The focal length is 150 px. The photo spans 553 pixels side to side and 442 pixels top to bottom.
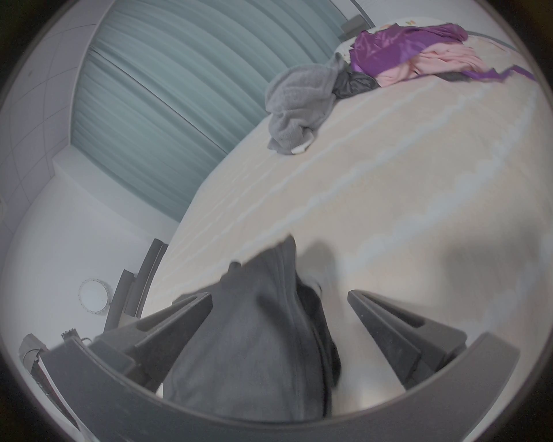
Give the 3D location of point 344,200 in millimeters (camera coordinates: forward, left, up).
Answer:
(128, -62, 19)

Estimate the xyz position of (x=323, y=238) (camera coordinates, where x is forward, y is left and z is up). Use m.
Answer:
(0.124, -0.041, -0.014)

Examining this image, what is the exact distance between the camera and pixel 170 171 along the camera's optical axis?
1.598 m

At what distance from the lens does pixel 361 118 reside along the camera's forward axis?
174 millimetres

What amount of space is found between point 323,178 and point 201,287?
0.258 m

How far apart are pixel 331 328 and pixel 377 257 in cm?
5.5

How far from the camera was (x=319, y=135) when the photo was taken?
229 millimetres

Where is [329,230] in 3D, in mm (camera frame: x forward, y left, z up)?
(123, -46, -8)

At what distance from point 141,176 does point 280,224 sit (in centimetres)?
243.9

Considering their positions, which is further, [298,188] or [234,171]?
[234,171]

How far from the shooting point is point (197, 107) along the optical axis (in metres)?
1.086

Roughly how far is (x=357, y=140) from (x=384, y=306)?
17.7cm

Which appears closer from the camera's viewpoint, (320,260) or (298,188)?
(320,260)

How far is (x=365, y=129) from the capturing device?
0.511ft

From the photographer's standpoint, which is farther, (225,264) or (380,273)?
(225,264)

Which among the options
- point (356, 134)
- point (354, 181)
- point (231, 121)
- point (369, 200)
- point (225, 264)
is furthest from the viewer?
point (231, 121)

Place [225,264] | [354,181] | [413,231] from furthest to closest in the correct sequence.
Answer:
[225,264] > [354,181] > [413,231]

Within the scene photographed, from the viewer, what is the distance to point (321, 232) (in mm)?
128

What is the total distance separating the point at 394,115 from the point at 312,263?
0.204 meters

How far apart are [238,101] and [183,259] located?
1.360m

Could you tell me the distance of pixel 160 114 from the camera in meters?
1.073

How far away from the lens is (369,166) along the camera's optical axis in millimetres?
126

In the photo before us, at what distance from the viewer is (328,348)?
73mm
